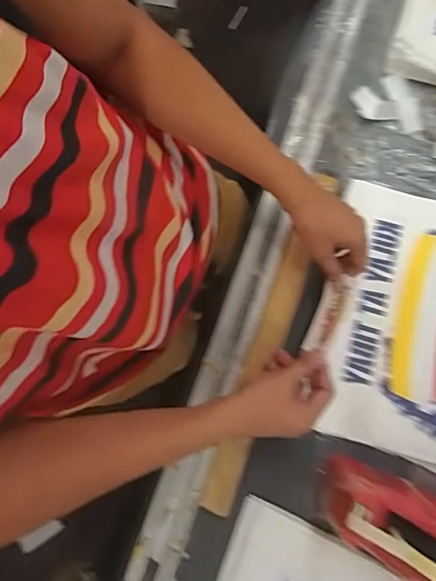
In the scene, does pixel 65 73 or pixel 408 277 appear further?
pixel 408 277

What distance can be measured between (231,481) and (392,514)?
0.184 m

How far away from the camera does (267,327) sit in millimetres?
615

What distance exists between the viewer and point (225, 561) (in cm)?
64.2

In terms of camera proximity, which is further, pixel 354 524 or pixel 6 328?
pixel 354 524

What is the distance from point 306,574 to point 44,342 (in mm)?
429

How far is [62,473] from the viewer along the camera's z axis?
1.501 feet

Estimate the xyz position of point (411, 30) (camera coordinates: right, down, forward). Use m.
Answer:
(0.299, -0.399, 0.573)

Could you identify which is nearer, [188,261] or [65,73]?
[65,73]

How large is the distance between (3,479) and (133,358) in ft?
0.612

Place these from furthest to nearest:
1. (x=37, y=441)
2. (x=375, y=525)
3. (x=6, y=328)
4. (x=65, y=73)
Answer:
(x=375, y=525), (x=37, y=441), (x=6, y=328), (x=65, y=73)

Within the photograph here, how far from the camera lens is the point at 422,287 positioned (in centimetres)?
60.3

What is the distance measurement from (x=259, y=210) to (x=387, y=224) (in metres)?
0.188

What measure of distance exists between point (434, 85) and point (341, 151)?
194 mm

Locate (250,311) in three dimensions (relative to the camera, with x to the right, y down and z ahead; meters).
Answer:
(0.049, 0.015, 0.630)

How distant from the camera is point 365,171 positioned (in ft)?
2.040

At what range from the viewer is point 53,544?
155.0 cm

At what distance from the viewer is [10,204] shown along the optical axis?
0.256 metres

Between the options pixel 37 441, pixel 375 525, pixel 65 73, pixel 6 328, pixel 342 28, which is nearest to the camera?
pixel 65 73

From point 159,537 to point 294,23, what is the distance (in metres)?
1.482

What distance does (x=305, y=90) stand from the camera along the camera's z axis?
611mm

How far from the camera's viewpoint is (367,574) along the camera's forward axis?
0.604 meters

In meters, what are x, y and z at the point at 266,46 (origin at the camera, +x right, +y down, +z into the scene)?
(0.182, -0.916, 1.461)
